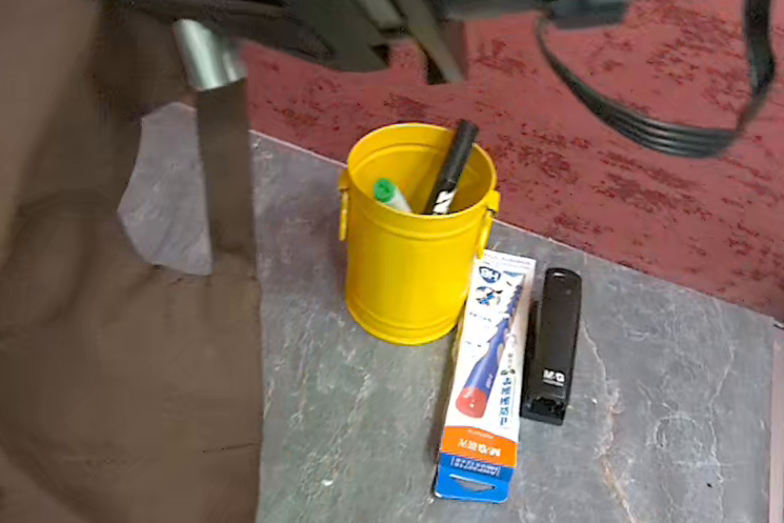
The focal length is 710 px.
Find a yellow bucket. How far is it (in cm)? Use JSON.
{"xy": [407, 253], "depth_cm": 45.4}
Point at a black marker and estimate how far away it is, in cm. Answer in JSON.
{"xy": [464, 135], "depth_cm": 47.2}
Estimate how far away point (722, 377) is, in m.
0.529
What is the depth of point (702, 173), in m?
0.578
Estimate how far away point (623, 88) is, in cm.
55.7
